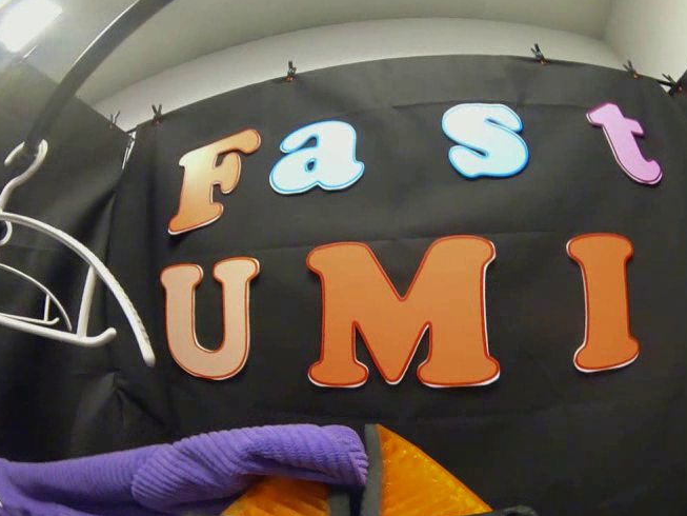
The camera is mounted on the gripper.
How far from the camera would you say the point at [433, 97] is in cm? Number only. 73.3
How far from the camera would you say the point at [229, 198] is in cm? Number only. 82.9
How far from the camera would you say the point at [422, 379] is in cm? Number only. 56.4
How far from the camera would you say the point at [383, 300] is in cm? Number only. 62.6
